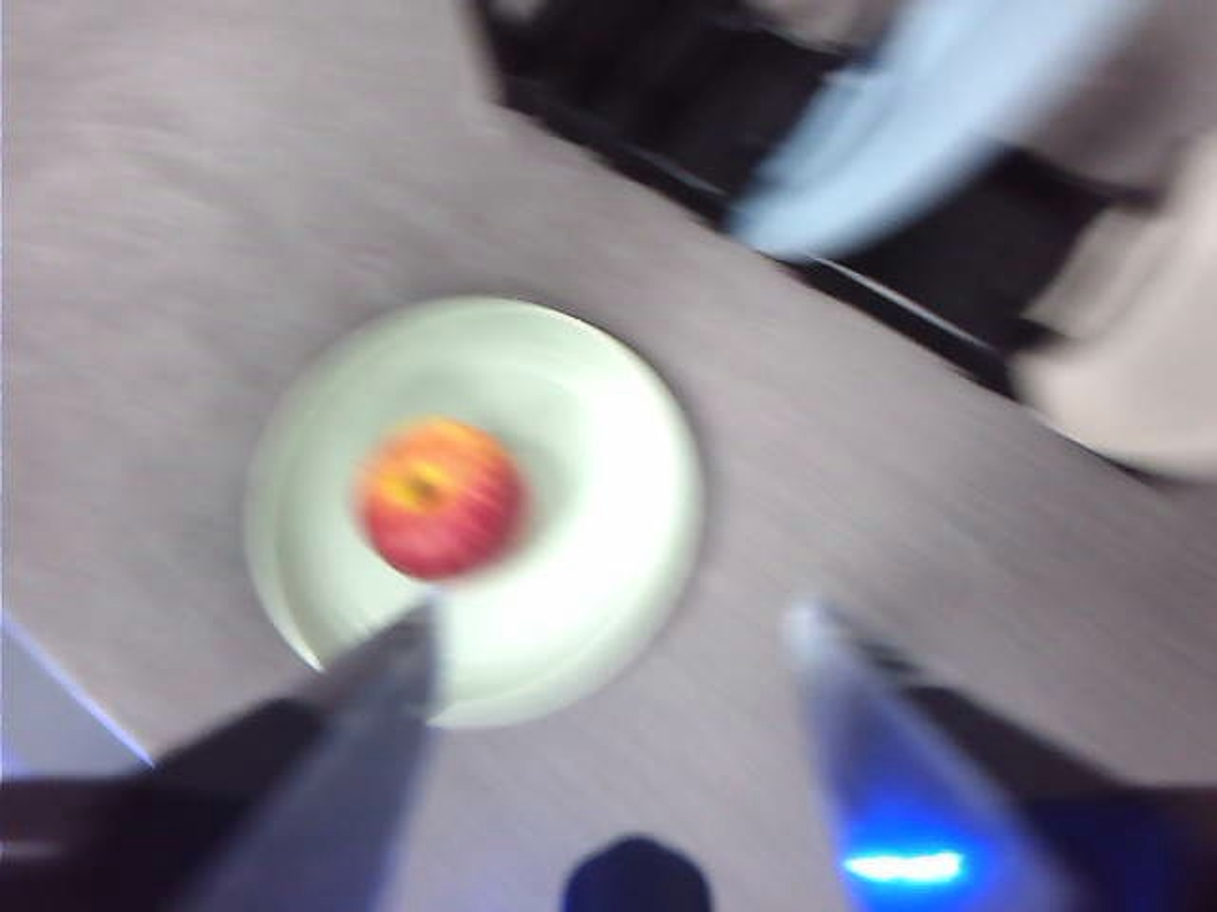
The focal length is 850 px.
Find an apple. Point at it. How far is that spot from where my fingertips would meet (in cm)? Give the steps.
Where the fingertips would meet: pixel (622, 618), depth ≈ 13.4 cm
Apple: pixel (442, 498), depth ≈ 34.6 cm
Forward = object depth − fingertip depth = 34.6 − 13.4 = 21.2 cm
Right of the fingertips ≈ -7.3 cm
Down from the fingertips ≈ -0.8 cm
Total distance = √(forward² + right² + down²) = √(21.2² + (-7.3)² + (-0.8)²) = 22.4 cm
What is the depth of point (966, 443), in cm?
41.0
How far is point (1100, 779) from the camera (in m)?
0.082
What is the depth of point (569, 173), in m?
0.468
